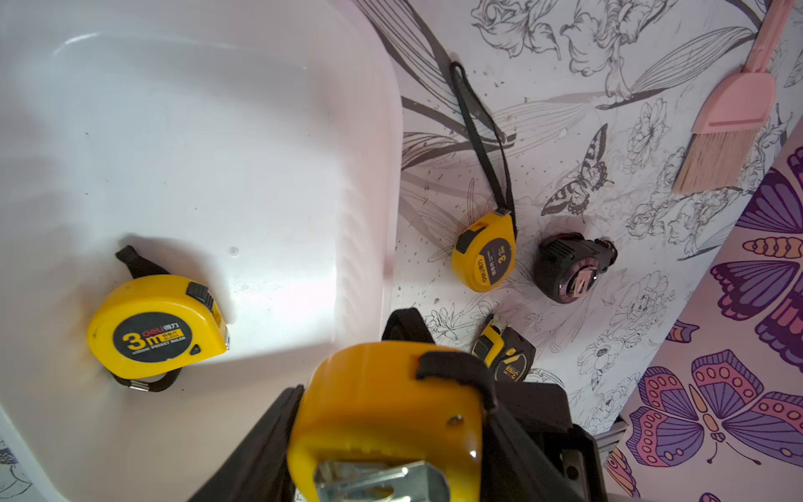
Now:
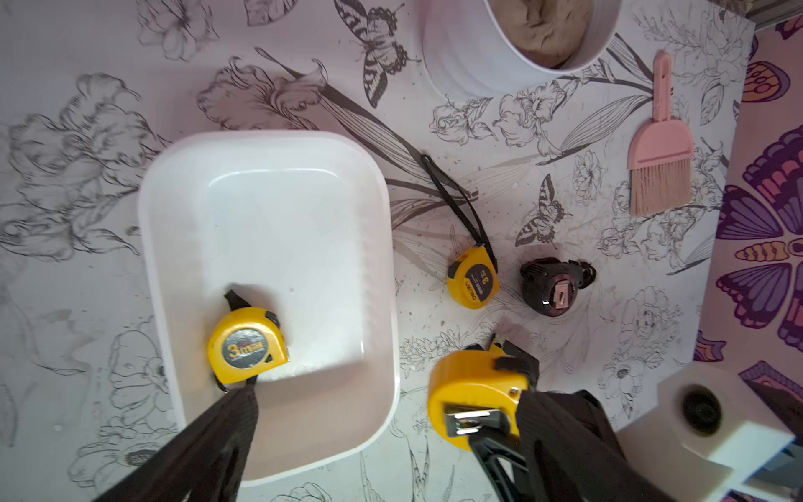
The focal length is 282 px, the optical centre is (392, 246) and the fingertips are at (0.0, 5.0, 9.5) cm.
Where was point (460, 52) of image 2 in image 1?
out of view
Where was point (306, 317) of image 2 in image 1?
[255, 289]
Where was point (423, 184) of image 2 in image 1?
[445, 112]
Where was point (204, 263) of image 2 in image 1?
[70, 199]
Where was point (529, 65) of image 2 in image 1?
out of view
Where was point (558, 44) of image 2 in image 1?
out of view
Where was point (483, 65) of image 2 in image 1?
out of view
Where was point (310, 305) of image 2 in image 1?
[263, 273]
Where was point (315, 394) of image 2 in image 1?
[268, 379]
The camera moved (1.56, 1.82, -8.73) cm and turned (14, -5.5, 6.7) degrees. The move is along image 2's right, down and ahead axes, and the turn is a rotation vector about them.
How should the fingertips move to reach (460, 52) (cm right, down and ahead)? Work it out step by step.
Same point in image 1: out of view, so can't triangulate
Depth ≈ 21.4 cm
Right of the camera ≈ 5.2 cm
Down from the camera ≈ -13.8 cm
Offset = (right, down, depth) - fingertips = (5.2, -13.8, 21.4) - (0.0, 5.0, 9.5) = (5.2, -18.8, 11.9) cm
Between the fingers? no
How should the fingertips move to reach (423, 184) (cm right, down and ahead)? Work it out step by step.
Same point in image 1: (445, 112)
Lens distortion: small
With the camera's turn undone = (445, 112) rotated by (-14, 5.5, -6.7) degrees = (457, 181)
Disparity in x = 457 - 423 = 34 px
Pixels from centre = 457 - 392 = 65 px
Depth = (focal length * move right - pixels from centre * move ahead) / disparity = (282 * 1.56 - 65 * (-8.73)) / 34 = (439.92 - (-567.45)) / 34 = 1007.37 / 34 = 29.6 cm
Right of the camera ≈ 3.3 cm
Down from the camera ≈ -6.2 cm
Offset = (right, down, depth) - fingertips = (3.3, -6.2, 29.6) - (0.0, 5.0, 9.5) = (3.3, -11.2, 20.1) cm
Between the fingers? no
